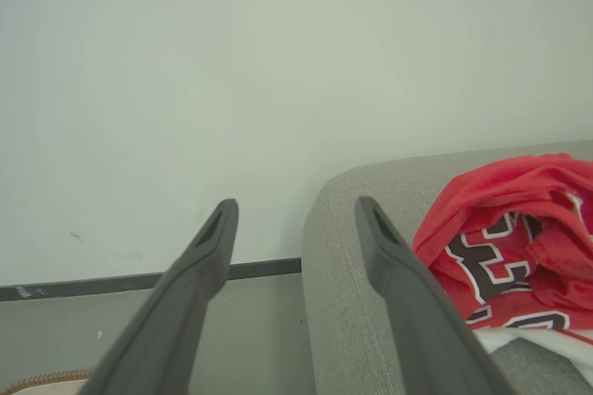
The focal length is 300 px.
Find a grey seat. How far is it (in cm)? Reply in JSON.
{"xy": [359, 382], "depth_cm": 21.1}
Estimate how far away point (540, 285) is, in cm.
16.9
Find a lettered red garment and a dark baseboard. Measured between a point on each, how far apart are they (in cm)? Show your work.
Lettered red garment: at (524, 271), depth ≈ 17.0 cm
Dark baseboard: at (276, 267), depth ≈ 67.2 cm
Difference across the image ≈ 19.3 cm
Depth difference = 67.2 - 17.0 = 50.2 cm
Straight-line distance = √(difference across the image² + depth difference²) = √(19.3² + 50.2²) = 53.8 cm
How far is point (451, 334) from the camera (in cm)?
6.1
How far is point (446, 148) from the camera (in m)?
0.518
